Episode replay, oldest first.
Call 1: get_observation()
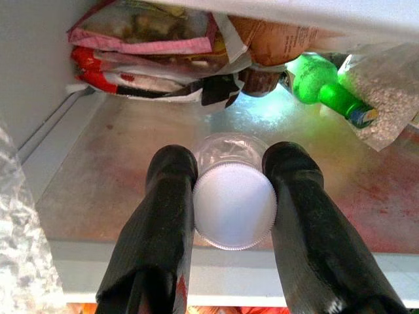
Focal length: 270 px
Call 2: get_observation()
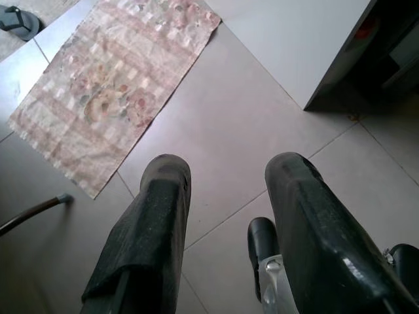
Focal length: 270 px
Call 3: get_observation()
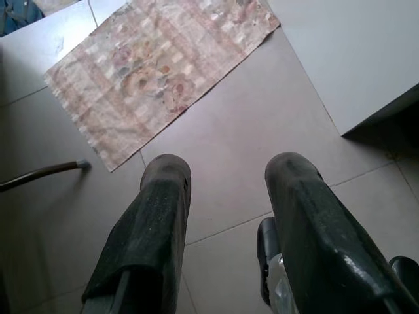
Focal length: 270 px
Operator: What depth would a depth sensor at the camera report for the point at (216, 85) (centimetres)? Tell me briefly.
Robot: Close to 72 cm.
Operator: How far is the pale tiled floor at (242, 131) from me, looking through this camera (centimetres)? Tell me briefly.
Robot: It's about 69 cm away.
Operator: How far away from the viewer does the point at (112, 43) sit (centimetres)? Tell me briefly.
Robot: It's 78 cm away.
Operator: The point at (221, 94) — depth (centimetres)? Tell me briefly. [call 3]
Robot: The camera is 71 cm from the point at (221, 94).
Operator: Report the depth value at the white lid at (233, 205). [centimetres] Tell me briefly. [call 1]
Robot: Close to 8 cm.
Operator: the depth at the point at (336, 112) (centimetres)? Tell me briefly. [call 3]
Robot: The depth is 63 cm.
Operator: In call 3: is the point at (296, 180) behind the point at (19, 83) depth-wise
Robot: no
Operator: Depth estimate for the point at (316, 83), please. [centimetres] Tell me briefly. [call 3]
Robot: I'd estimate 66 cm.
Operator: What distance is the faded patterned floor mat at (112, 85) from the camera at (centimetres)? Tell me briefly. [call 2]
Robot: Roughly 77 cm from the viewpoint.
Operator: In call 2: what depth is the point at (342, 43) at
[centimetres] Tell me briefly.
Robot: I'd estimate 38 cm.
